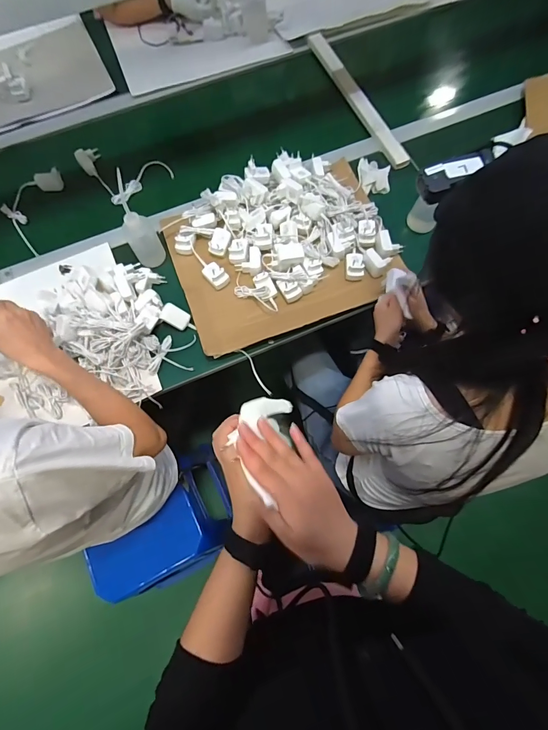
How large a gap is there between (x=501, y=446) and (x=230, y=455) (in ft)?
1.131

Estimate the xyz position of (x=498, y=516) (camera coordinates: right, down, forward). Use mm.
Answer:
(1146, 775, 1837)

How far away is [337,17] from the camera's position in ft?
3.651

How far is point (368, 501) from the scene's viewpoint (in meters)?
0.747

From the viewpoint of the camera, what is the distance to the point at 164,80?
106.1 centimetres

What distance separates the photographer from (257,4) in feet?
3.541

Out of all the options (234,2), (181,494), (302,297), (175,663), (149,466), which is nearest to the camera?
(175,663)

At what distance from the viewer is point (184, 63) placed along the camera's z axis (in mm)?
1078

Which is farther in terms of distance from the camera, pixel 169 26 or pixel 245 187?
pixel 169 26

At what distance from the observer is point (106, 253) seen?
874 mm

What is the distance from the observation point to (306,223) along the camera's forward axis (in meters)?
0.845

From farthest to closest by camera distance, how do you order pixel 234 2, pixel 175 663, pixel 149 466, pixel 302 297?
pixel 234 2, pixel 302 297, pixel 149 466, pixel 175 663

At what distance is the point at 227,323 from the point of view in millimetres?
801

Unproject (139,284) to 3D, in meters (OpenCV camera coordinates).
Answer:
(-0.302, -0.181, 0.805)

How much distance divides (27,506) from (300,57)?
1.370 meters

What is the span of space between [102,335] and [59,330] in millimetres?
86

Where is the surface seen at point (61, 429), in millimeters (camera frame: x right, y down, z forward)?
(-287, 87, 486)

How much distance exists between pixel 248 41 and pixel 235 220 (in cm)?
68.5

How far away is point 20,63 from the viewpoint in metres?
1.075

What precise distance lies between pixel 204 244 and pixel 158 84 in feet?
1.945

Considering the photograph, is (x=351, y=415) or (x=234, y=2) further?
(x=234, y=2)

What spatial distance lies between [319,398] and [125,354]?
49.6 centimetres
